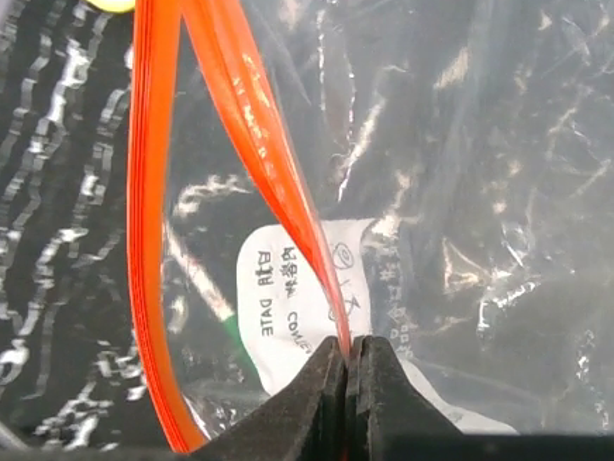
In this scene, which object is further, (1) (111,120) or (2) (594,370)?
(1) (111,120)

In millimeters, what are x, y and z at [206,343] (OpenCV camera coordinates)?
(-59, 68, 372)

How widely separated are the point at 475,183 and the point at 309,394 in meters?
0.252

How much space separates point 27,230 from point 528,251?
0.372 meters

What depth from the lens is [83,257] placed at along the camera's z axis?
458 mm

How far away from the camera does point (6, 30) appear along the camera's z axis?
0.540 meters

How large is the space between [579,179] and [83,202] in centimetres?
34.1

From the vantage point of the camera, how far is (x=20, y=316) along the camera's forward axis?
0.479 m

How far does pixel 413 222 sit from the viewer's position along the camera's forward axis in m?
0.343

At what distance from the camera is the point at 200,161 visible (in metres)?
0.397

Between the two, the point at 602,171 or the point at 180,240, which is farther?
the point at 180,240

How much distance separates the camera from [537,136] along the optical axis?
0.318 meters

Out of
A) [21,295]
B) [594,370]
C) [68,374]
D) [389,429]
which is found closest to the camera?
[389,429]

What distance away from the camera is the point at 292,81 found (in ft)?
1.304

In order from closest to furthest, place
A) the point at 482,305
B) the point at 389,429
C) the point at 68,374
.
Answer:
1. the point at 389,429
2. the point at 482,305
3. the point at 68,374

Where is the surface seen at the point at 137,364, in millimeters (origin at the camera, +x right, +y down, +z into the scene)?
(-112, 90, 419)

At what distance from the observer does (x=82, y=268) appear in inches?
17.98

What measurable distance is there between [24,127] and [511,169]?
0.380 m

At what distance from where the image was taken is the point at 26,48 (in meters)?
0.524

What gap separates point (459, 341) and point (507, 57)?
0.521ft

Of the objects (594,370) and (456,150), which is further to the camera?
(456,150)

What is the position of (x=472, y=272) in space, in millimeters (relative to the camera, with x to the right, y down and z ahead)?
(90, 23, 322)

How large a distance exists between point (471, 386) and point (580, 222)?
0.103m
